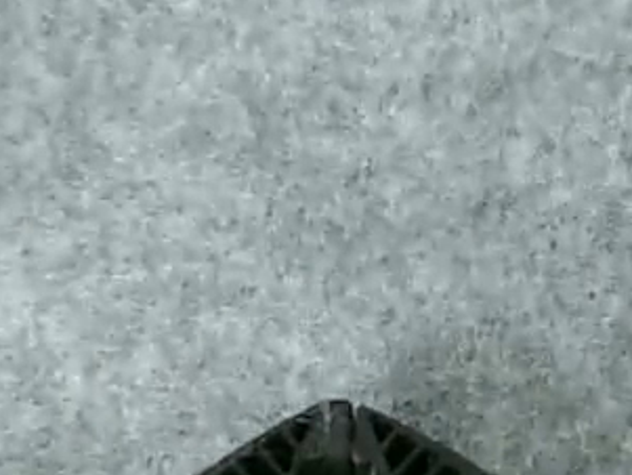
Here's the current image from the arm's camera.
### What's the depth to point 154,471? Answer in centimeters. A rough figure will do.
16 centimeters

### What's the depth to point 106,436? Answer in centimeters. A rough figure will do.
16 centimeters

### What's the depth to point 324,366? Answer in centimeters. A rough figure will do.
16 centimeters

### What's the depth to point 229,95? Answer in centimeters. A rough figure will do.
17 centimeters

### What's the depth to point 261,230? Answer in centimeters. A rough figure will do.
16 centimeters

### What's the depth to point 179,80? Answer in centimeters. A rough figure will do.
17 centimeters

